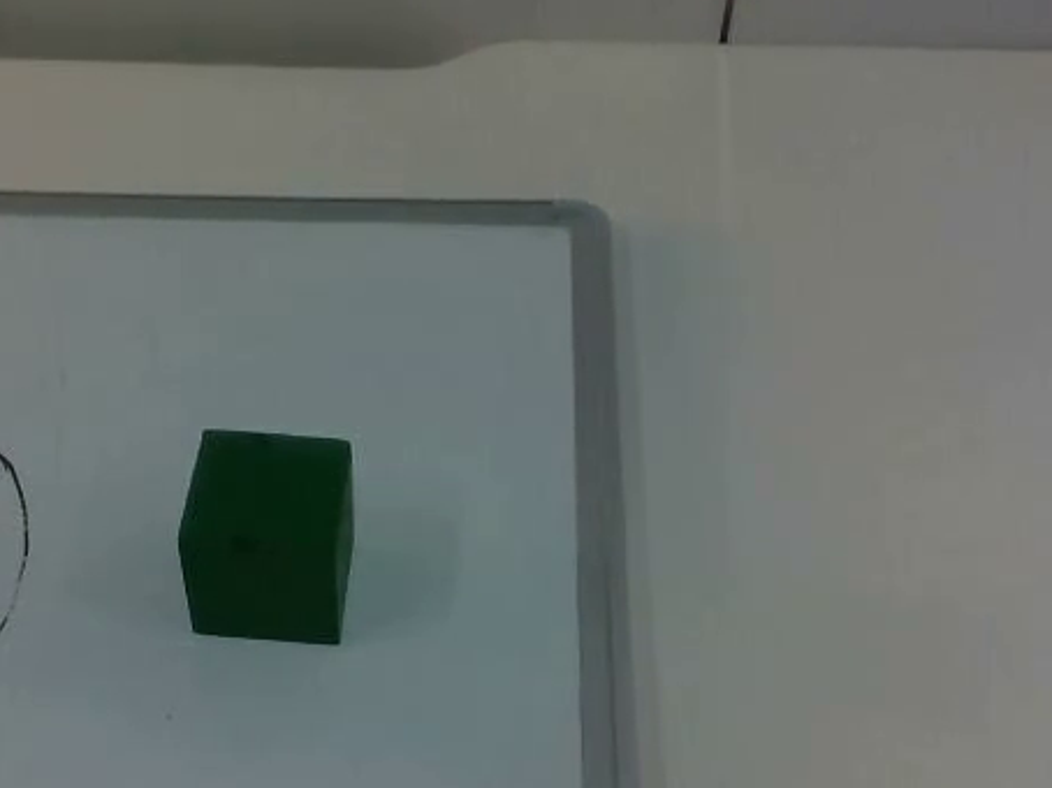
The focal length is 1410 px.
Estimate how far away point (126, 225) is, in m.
0.624
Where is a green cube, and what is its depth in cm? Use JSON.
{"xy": [269, 504], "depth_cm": 44.1}
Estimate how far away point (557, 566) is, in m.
0.487
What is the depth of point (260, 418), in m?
0.542
